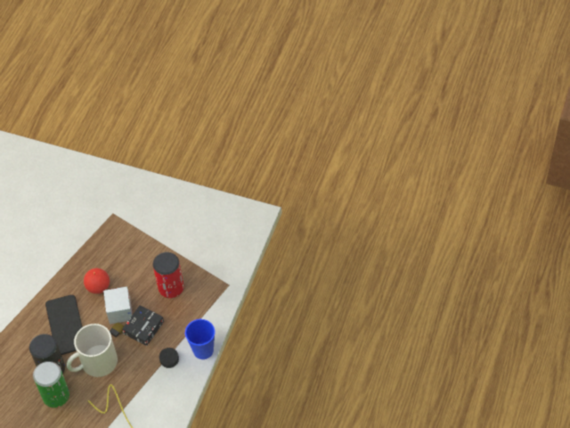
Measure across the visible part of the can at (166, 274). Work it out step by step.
Physical span ≈ 6.3 cm
Opposite edges: (156, 277), (181, 272)
Span in the image = √((181 − 156)² + (277 − 272)²) = 25 px
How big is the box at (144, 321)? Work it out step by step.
Physical span ≈ 8.3 cm
Opposite edges: (133, 338), (152, 311)
Span in the image = √((152 − 133)² + (338 − 311)²) = 33 px
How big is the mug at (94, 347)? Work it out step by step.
Physical span ≈ 12.4 cm
Opposite edges: (89, 374), (100, 325)
Span in the image = √((100 − 89)² + (374 − 325)²) = 50 px
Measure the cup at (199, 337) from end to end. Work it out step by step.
Physical span ≈ 9.7 cm
Opposite edges: (199, 319), (199, 358)
Span in the image = 358 − 319 = 39 px
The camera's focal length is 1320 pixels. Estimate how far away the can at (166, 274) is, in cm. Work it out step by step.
Distance = focal length × physical span ÷ span in the image = 1320 × 6.3 ÷ 25 = 332.6 cm
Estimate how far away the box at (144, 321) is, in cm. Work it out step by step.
Distance = focal length × physical span ÷ span in the image = 1320 × 8.3 ÷ 33 = 332.0 cm
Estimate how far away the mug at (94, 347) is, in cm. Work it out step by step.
Distance = focal length × physical span ÷ span in the image = 1320 × 12.4 ÷ 50 = 327.4 cm
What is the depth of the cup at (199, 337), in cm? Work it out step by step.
Distance = focal length × physical span ÷ span in the image = 1320 × 9.7 ÷ 39 = 328.3 cm
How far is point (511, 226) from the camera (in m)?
4.20
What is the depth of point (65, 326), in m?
3.28
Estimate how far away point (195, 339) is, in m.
3.23
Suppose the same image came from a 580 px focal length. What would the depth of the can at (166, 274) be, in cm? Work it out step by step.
Distance = focal length × physical span ÷ span in the image = 580 × 6.3 ÷ 25 = 146.2 cm
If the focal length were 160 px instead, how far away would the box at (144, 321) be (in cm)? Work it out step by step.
Distance = focal length × physical span ÷ span in the image = 160 × 8.3 ÷ 33 = 40.2 cm
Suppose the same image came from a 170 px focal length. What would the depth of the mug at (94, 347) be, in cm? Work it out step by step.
Distance = focal length × physical span ÷ span in the image = 170 × 12.4 ÷ 50 = 42.2 cm
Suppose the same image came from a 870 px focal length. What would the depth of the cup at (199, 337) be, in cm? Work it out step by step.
Distance = focal length × physical span ÷ span in the image = 870 × 9.7 ÷ 39 = 216.4 cm
